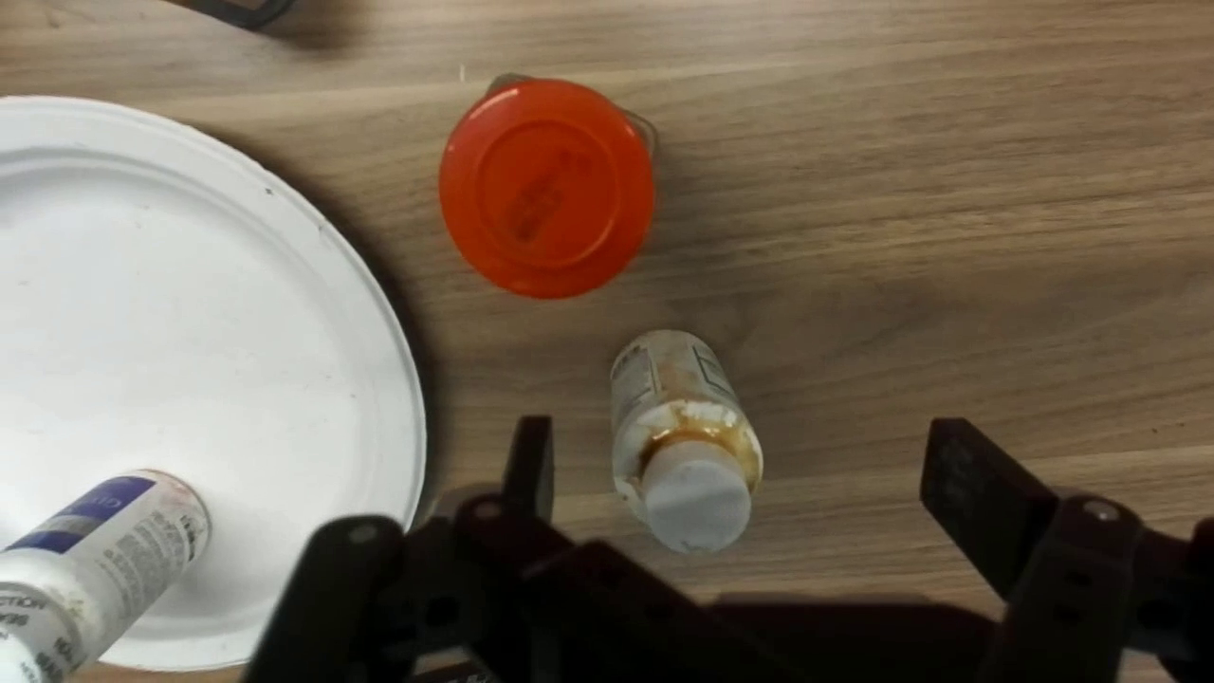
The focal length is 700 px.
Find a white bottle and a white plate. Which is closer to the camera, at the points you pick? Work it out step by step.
White bottle: pixel (685, 447), depth ≈ 17.6 cm
White plate: pixel (209, 361), depth ≈ 25.9 cm
Depths: 17.6 < 25.9
Closer: white bottle
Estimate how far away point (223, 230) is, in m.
0.24
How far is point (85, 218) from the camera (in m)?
0.24
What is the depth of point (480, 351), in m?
0.26
